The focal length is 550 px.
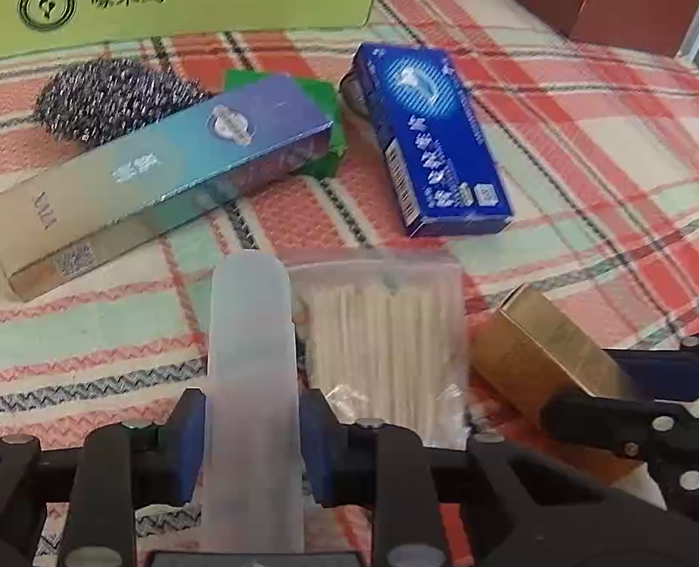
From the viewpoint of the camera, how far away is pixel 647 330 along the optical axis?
0.261m

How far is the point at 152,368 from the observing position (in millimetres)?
178

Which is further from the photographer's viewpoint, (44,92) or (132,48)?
(132,48)

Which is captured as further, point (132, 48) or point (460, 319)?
point (132, 48)

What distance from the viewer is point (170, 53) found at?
12.06 inches

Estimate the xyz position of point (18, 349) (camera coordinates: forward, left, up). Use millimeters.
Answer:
(167, 116, -25)

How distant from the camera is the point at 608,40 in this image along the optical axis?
539mm

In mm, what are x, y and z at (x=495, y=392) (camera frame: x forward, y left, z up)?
(211, -59, -43)

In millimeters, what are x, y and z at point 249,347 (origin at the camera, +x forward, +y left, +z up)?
(161, 30, -19)

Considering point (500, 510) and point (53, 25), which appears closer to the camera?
point (500, 510)

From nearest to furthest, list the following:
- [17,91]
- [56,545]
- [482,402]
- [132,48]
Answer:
1. [56,545]
2. [482,402]
3. [17,91]
4. [132,48]

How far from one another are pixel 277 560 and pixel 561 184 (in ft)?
1.044

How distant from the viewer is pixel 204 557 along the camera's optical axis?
0.198ft

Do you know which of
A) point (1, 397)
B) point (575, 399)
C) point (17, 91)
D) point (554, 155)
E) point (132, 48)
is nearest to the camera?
point (1, 397)

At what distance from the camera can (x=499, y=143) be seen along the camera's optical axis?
1.104ft

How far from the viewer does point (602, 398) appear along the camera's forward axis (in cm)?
16.9

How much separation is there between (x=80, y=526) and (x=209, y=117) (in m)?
0.185

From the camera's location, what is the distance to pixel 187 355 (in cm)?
18.5

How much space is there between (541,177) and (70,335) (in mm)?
280

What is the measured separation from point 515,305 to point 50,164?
213mm

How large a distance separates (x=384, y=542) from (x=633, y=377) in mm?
159

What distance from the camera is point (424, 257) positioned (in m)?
0.239

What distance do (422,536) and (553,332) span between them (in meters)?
0.139
